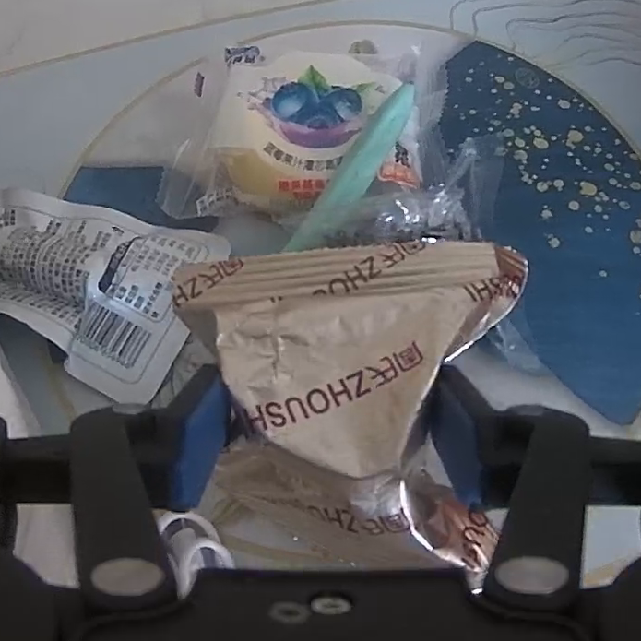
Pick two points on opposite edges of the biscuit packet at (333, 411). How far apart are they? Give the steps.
Physical size ≈ 6.8 cm
Endpoints: (318, 546), (353, 247)
Apparent size = √((353 - 318)² + (546 - 247)²) = 301 px
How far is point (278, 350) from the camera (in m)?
0.139
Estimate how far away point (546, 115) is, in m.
0.286
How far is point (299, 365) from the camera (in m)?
0.136
